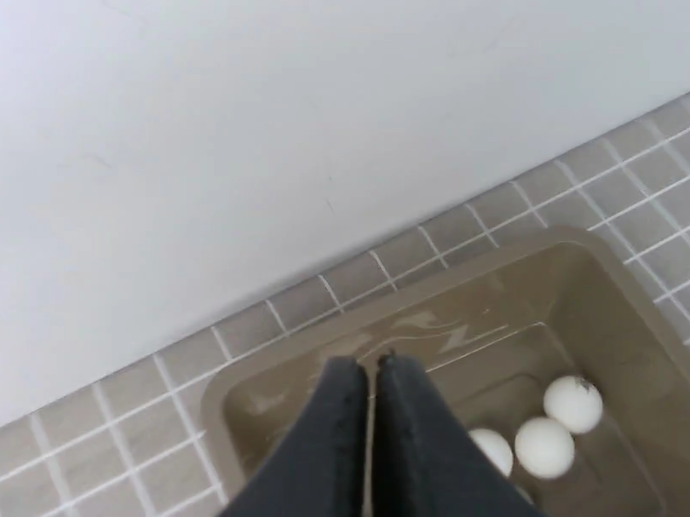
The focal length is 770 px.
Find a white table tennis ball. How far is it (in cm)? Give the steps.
Position in the image: (544, 441)
Endpoints: (524, 468), (564, 428)
Size in pixels = √((564 - 524)² + (468 - 428)²) = 57 px
Physical size ≈ 3.8 cm
Distance = focal length · physical size / size in pixels = 770 · 3.8 / 57 = 51.3 cm
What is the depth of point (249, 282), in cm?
58.1
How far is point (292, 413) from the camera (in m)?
0.55
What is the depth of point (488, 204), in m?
0.66
